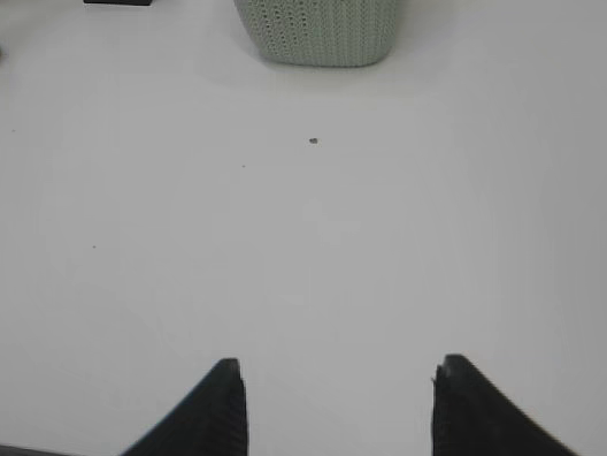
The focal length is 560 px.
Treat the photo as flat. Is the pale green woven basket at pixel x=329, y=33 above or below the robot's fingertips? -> above
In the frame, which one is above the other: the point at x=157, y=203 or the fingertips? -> the point at x=157, y=203
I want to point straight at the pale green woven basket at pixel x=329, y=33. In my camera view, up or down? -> up
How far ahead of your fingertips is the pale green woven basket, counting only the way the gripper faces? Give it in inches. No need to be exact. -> roughly 15 inches
